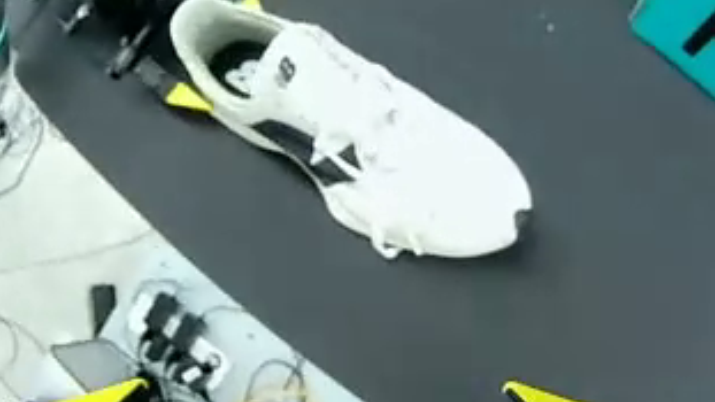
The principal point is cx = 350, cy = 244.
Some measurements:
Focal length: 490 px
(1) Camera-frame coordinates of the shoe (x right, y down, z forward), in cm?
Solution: (4.9, -3.2, 31.4)
